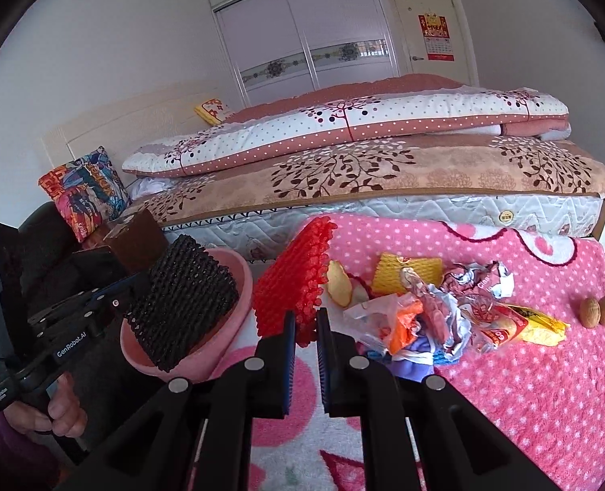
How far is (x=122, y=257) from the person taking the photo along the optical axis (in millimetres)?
533

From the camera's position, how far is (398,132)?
623 millimetres

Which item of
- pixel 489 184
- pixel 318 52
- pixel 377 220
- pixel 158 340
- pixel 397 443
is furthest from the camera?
pixel 318 52

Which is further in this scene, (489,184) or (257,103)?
(257,103)

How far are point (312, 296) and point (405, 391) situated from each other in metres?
0.068

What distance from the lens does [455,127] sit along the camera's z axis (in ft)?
1.856

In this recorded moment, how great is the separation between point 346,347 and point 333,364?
0.012m

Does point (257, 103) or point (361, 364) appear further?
point (257, 103)

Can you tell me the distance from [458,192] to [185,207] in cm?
73.2

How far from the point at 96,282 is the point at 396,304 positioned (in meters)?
0.986

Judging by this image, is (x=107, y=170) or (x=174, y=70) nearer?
(x=107, y=170)

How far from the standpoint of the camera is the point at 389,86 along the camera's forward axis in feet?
4.108

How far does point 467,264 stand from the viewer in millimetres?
250

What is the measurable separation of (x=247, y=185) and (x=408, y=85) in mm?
1278

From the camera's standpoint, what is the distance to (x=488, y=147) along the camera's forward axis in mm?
484

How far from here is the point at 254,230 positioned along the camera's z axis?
64.8cm

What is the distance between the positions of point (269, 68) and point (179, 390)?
116.90 inches

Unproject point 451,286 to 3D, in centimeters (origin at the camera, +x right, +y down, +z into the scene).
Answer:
(14.7, 3.9, 20.9)

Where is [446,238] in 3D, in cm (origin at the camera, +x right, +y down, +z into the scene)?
(19.4, -1.1, 29.4)

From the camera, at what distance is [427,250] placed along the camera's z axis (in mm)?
295

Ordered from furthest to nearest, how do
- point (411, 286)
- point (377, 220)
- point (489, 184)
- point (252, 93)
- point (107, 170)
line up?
point (252, 93)
point (107, 170)
point (489, 184)
point (377, 220)
point (411, 286)

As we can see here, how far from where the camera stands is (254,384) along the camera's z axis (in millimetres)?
68

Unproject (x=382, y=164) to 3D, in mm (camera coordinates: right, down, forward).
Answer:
(184, -191, 532)
